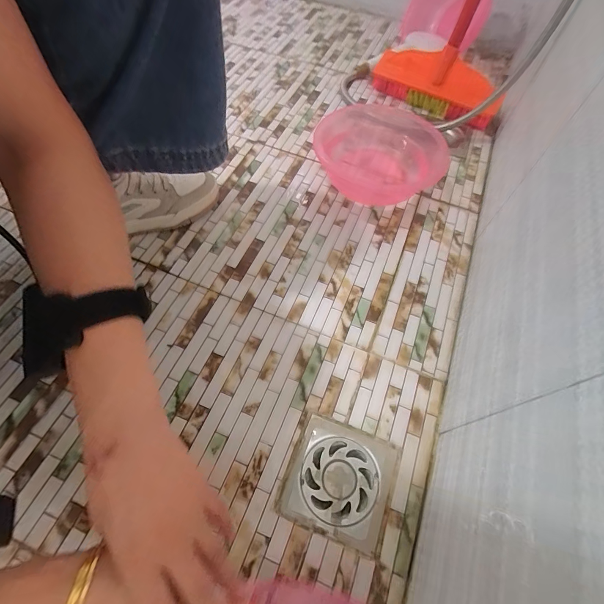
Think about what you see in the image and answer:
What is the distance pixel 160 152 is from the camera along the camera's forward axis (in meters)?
0.34

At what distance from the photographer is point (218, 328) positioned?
0.41 m

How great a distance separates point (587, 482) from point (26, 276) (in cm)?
57.4

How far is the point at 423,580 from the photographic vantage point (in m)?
0.27

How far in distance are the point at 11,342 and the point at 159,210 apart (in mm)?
235

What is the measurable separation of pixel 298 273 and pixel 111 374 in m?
0.28

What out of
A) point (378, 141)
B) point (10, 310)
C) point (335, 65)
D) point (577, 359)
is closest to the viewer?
point (577, 359)

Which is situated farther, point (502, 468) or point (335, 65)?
point (335, 65)

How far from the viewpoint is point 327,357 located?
40.1cm

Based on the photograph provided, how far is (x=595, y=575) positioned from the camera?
14.1 centimetres

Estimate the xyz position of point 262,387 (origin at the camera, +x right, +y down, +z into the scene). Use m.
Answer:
(-0.046, 0.098, 0.379)

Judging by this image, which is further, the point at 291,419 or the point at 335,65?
the point at 335,65

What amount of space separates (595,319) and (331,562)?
0.29 meters

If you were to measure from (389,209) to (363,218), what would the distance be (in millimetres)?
44

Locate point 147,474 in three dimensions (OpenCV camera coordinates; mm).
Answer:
(-100, 112, 215)

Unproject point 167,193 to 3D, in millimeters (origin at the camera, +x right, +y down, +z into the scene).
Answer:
(-180, -146, 444)

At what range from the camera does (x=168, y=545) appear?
212mm

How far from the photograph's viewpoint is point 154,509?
0.700 ft

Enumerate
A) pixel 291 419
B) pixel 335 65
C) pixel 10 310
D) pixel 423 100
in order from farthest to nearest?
1. pixel 335 65
2. pixel 423 100
3. pixel 10 310
4. pixel 291 419

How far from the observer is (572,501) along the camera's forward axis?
166 mm

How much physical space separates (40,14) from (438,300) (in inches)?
18.28

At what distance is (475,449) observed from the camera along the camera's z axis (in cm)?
27.6

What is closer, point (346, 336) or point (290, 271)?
point (346, 336)
